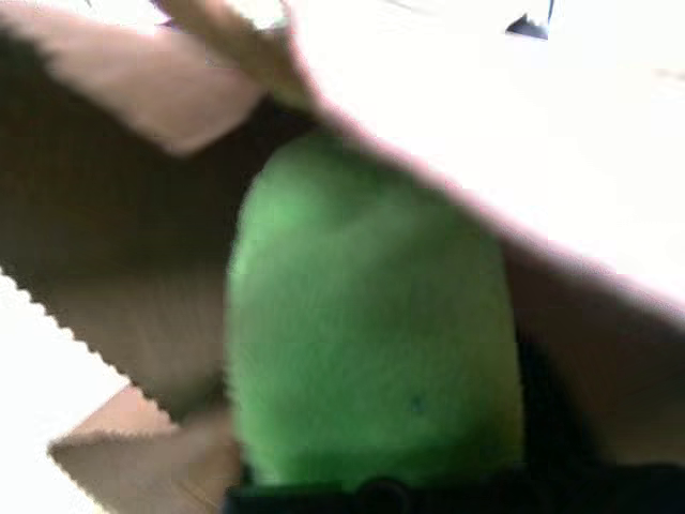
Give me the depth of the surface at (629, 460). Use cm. 11.4
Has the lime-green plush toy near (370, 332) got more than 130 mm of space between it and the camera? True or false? false
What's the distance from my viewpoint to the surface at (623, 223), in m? 0.083
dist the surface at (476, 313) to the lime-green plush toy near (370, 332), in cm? 1.8
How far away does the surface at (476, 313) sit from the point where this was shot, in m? 0.065
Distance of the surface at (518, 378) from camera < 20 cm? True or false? true
